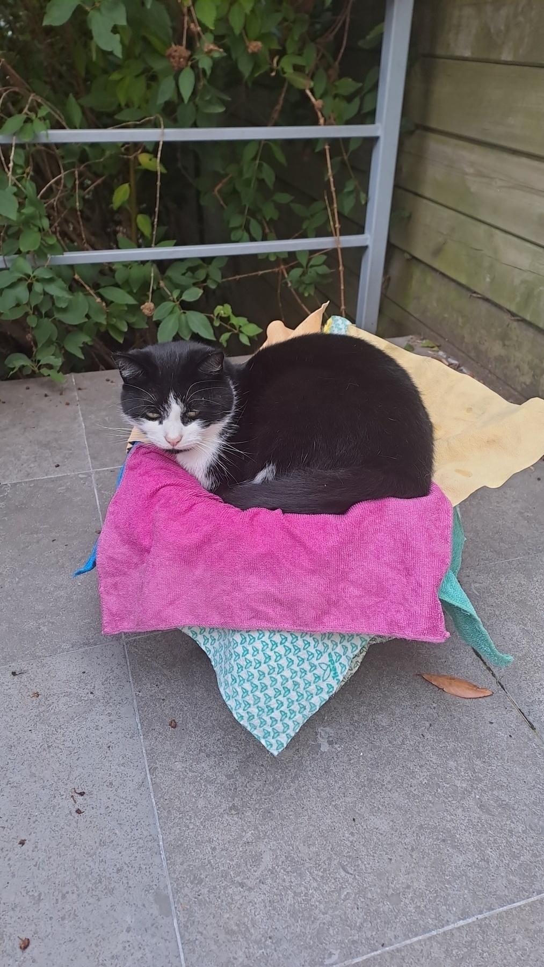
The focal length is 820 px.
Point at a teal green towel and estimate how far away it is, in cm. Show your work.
Position in the image: (464, 604)
Endpoints: (454, 509), (491, 663)
Apparent span = √((491 − 454)² + (663 − 509)²) = 158 px
Actual span ≈ 17.9 cm
Distance = focal length × actual span / apparent span = 820 × 17.9 / 158 = 92.9 cm
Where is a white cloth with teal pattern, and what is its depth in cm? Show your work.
Position in the image: (278, 676)
Endpoints: (218, 678), (385, 639)
Apparent span = √((385 − 218)² + (678 − 639)²) = 171 px
Actual span ≈ 18.4 cm
Distance = focal length × actual span / apparent span = 820 × 18.4 / 171 = 88.2 cm
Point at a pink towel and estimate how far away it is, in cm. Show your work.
Position in the image: (268, 561)
Endpoints: (100, 546), (442, 575)
Apparent span = √((442 − 100)² + (575 − 546)²) = 343 px
Actual span ≈ 38.7 cm
Distance = focal length × actual span / apparent span = 820 × 38.7 / 343 = 92.5 cm
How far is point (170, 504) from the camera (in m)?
0.980
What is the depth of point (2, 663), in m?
1.009
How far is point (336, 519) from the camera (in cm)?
94.2
